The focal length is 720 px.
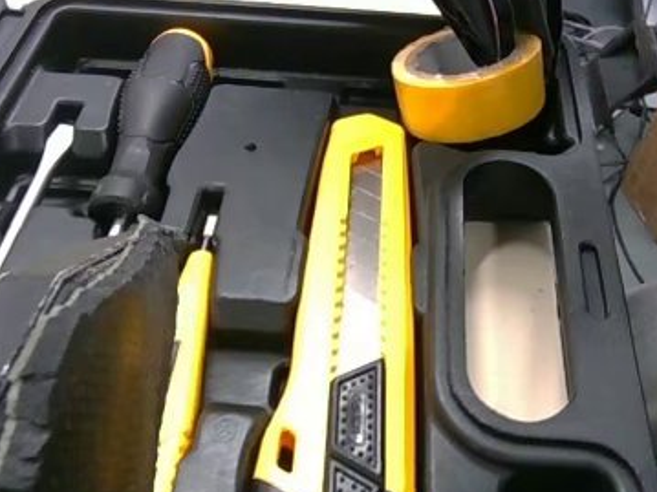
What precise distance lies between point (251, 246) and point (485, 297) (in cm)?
6.3

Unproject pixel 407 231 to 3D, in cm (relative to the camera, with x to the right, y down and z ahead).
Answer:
(2.2, -0.4, 19.8)

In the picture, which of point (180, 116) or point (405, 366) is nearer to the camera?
point (405, 366)

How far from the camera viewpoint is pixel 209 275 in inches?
7.50

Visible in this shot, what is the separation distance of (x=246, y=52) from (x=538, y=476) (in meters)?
0.17

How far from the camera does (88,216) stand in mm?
200

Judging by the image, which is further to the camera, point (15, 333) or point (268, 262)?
point (268, 262)

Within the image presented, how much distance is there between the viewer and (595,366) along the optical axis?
0.16 metres

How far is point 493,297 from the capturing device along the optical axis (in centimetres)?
18.9

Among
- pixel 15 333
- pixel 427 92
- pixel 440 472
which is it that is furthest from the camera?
pixel 427 92

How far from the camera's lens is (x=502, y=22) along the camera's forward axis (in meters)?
0.21

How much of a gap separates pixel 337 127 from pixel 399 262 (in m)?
0.06

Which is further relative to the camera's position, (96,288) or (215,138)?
(215,138)

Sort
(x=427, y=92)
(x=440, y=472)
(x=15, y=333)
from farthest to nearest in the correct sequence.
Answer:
(x=427, y=92), (x=440, y=472), (x=15, y=333)

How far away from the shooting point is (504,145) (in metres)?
0.22

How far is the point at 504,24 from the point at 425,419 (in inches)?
4.61

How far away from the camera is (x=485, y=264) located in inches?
7.78

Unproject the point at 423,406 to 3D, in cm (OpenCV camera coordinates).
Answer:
(2.2, 3.7, 16.2)

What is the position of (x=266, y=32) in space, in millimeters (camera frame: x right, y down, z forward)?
(-20, -69, 242)

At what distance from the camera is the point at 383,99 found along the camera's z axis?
251 millimetres

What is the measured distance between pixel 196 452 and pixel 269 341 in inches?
1.50

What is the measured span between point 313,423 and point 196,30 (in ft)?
0.47

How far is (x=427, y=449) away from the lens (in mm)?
154
